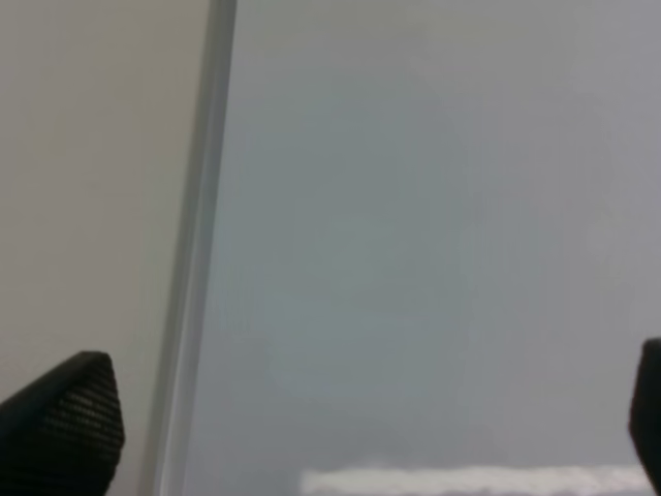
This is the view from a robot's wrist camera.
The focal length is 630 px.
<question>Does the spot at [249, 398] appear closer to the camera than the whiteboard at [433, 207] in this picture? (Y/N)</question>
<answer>Y</answer>
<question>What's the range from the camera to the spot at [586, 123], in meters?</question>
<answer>0.447 m</answer>
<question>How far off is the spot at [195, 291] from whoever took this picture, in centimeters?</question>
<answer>38.0 cm</answer>
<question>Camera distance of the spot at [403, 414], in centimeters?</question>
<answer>33.2 cm</answer>
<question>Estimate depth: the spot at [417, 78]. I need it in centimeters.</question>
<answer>47.0 cm</answer>
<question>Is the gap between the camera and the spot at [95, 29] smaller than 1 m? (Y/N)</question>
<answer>Y</answer>
